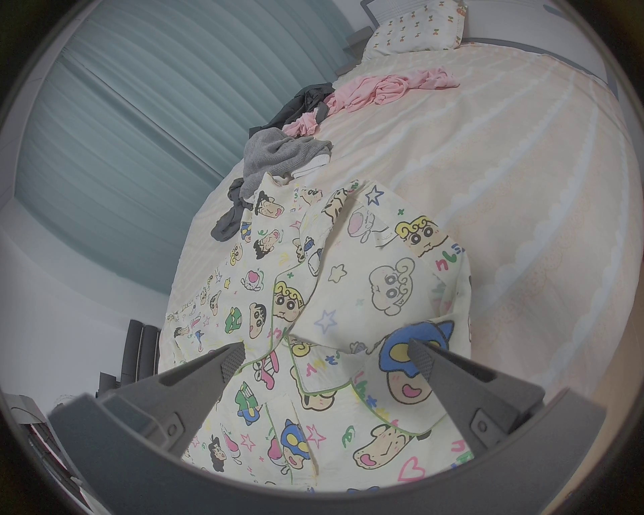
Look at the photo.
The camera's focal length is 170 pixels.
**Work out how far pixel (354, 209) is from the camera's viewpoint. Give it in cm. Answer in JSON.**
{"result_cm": 20.8}

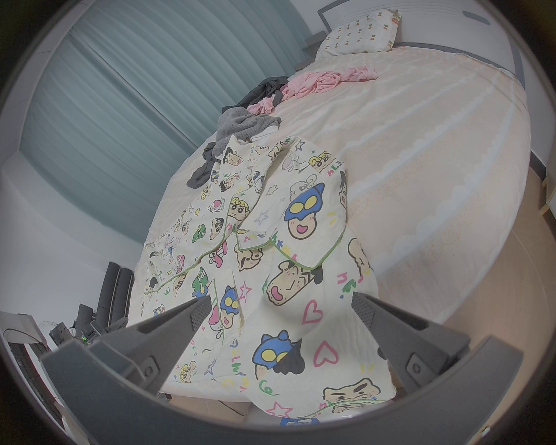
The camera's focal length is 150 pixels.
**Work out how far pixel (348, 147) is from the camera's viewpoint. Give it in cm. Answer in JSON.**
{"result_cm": 19.7}

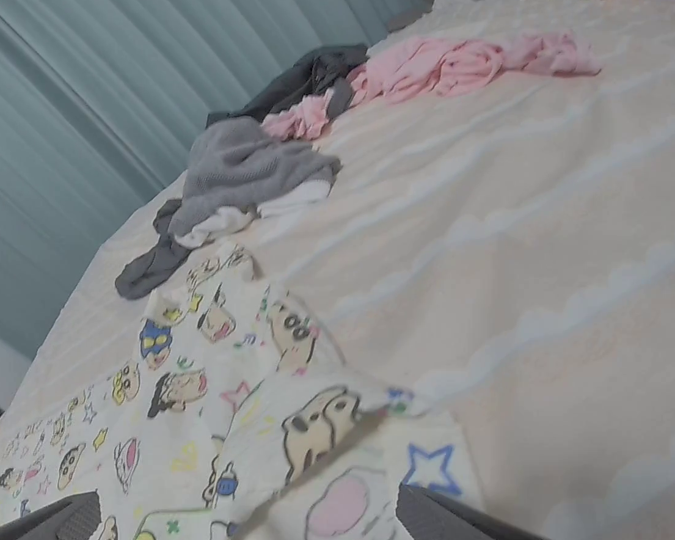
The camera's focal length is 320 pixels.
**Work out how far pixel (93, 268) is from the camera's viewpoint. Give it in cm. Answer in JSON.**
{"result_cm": 88.8}

